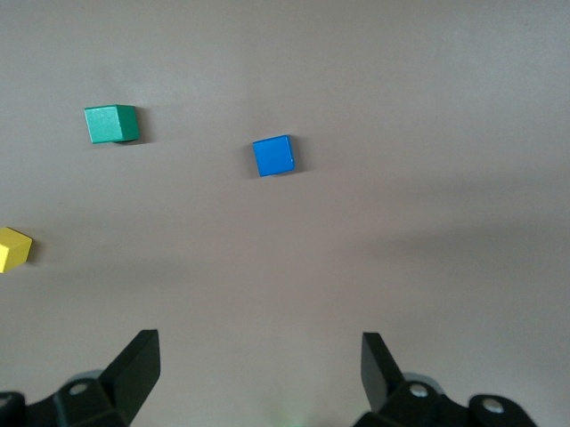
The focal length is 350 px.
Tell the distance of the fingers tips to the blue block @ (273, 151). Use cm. 34.9
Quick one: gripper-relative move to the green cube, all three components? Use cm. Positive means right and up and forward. [-23.3, 15.0, 33.9]
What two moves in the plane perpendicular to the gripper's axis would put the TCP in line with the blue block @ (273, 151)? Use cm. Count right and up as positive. [-0.5, 11.0]
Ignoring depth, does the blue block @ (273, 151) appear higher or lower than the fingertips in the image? higher
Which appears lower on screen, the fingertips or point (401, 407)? point (401, 407)
